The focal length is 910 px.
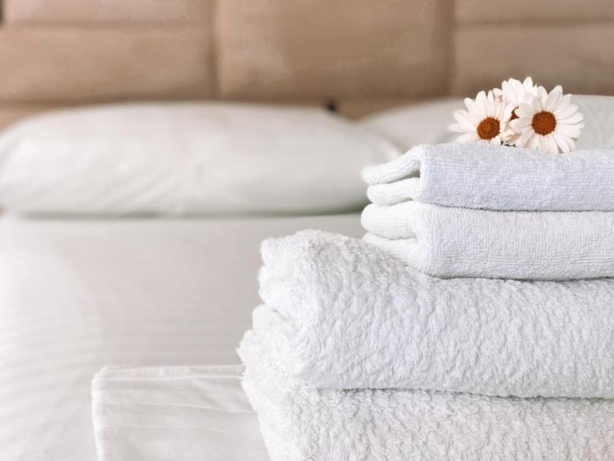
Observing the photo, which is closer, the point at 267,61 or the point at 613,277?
the point at 613,277

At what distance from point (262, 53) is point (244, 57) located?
33 mm

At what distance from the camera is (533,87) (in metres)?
0.63

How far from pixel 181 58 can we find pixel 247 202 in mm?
415

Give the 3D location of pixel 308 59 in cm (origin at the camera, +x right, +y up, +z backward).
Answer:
(0, 31, -166)

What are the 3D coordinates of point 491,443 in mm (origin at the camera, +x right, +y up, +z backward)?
(104, -119, -517)

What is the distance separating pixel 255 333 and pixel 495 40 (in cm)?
116

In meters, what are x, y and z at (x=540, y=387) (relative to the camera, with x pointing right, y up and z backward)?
(0.13, -0.09, -0.53)

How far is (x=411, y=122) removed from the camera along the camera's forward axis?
1395 millimetres

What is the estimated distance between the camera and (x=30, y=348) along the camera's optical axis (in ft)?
2.80

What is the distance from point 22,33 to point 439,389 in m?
1.28

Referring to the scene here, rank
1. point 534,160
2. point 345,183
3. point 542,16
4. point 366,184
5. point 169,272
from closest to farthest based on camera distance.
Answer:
point 534,160
point 366,184
point 169,272
point 345,183
point 542,16

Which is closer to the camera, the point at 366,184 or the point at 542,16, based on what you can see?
the point at 366,184

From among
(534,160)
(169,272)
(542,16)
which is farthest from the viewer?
(542,16)

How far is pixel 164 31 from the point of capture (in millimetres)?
1639

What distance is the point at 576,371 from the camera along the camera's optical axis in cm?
52

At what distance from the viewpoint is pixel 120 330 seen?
2.91 feet

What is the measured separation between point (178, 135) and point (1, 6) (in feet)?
1.61

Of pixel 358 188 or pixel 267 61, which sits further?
pixel 267 61

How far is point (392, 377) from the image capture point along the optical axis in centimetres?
52

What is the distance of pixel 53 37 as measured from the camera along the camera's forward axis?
1.59 meters

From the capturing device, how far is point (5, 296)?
3.40 feet

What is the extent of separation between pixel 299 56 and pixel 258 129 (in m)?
0.31
